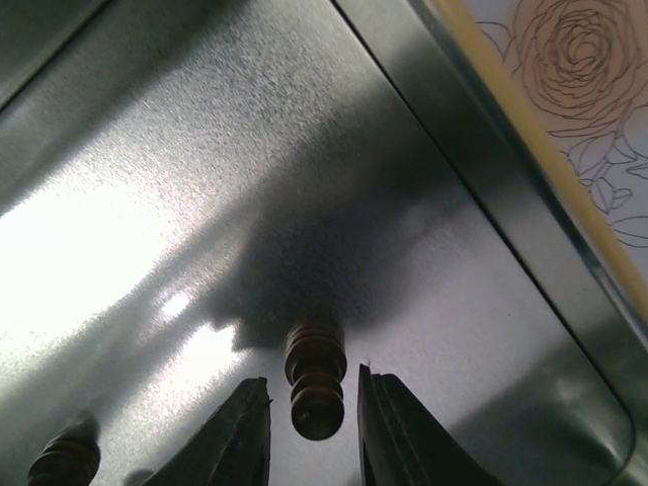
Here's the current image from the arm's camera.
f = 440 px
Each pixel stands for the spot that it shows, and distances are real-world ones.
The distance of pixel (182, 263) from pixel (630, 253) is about 11.6 cm.
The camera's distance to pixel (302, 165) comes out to 10.1 cm.
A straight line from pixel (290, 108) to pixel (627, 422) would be 12.7 cm long.
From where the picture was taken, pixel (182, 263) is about 10.6 cm away.
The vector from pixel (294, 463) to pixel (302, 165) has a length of 8.4 cm.
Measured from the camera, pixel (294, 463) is 12.3 cm away.
